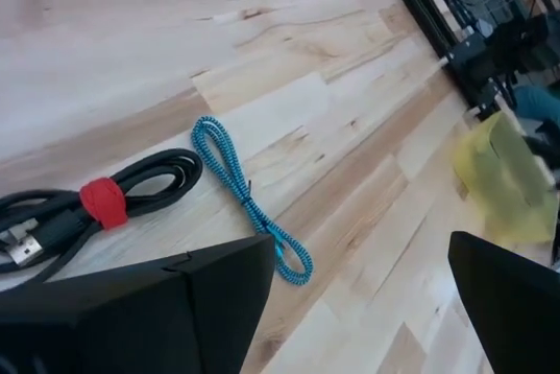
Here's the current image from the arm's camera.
For the fingertips to be even with the yellow bin at pixel (510, 181), the arm must advance 36.1 cm.
To grasp the yellow bin at pixel (510, 181), the jaws have to slide right.
